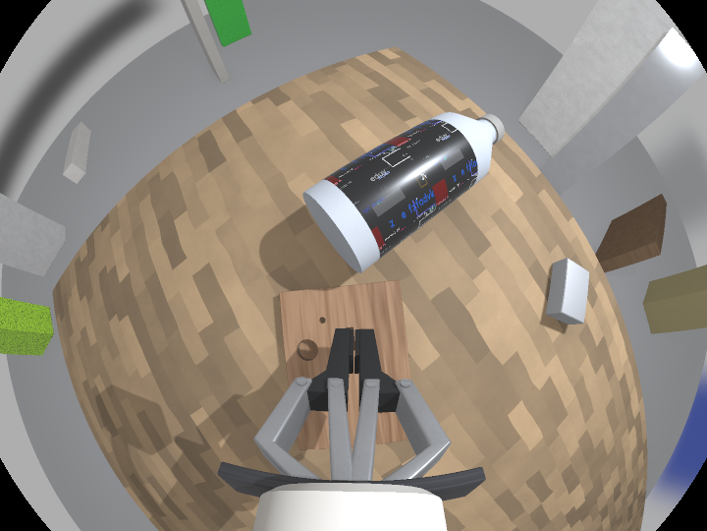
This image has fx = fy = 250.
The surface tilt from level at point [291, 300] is 0°.
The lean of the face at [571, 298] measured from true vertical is 90°.
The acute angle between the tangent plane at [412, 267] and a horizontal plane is 0°.
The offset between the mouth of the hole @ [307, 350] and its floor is 1 centimeter.
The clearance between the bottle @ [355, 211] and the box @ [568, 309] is 12 centimeters.
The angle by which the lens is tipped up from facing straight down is 13°.
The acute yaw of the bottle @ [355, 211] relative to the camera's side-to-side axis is 38°.
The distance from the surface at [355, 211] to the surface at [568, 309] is 21 centimeters.
